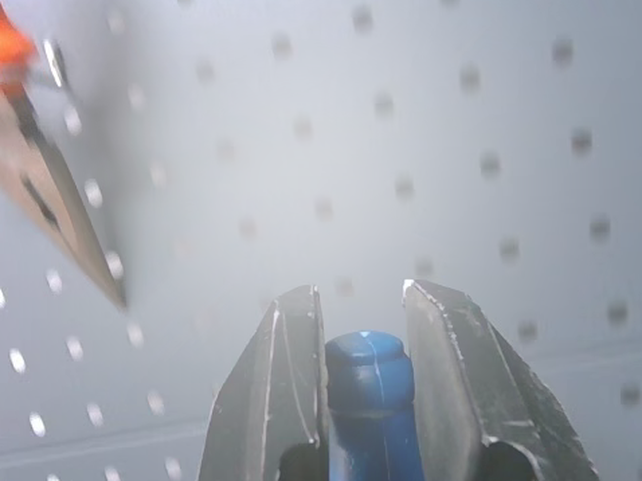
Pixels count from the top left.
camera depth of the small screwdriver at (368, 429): 9.1 centimeters
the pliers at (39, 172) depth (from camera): 15.0 centimeters
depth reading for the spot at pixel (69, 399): 17.7 centimeters
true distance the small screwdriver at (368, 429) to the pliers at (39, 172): 11.8 centimeters
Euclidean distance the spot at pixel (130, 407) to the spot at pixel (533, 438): 14.8 centimeters
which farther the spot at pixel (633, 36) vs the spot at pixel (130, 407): The spot at pixel (130, 407)
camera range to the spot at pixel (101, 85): 16.2 centimeters
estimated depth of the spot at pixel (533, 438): 6.2 centimeters
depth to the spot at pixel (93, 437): 17.9 centimeters
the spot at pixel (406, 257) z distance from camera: 16.2 centimeters
